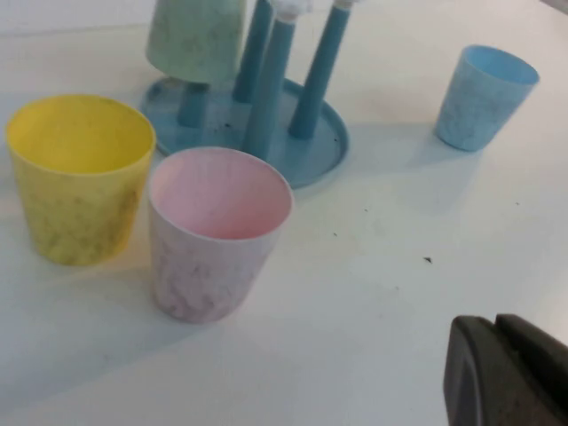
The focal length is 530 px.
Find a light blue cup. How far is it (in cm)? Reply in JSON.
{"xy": [485, 96], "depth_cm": 51.5}
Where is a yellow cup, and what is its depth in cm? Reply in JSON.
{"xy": [77, 177], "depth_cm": 27.8}
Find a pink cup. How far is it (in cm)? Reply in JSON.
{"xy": [217, 231], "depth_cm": 34.3}
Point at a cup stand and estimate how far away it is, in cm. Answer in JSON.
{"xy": [306, 146], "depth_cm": 49.3}
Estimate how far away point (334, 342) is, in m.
0.341
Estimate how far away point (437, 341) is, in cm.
36.1
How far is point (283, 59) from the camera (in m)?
0.395
